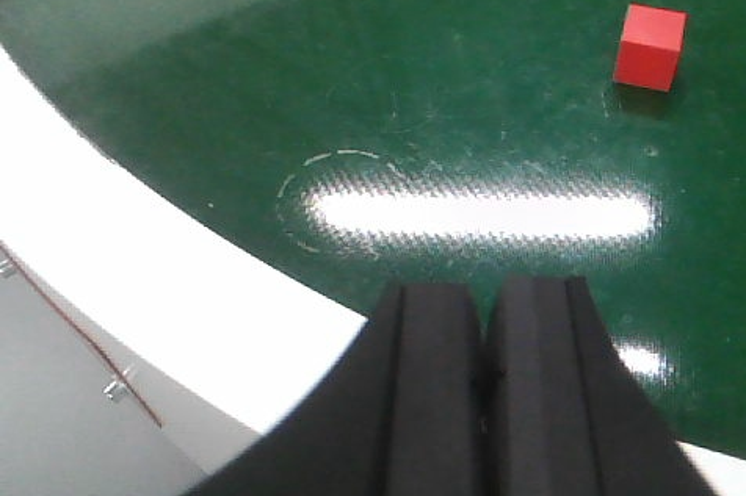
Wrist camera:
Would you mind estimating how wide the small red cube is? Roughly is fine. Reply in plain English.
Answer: Just about 3 cm.
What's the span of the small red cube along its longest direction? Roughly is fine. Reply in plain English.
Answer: I make the small red cube about 5 cm.
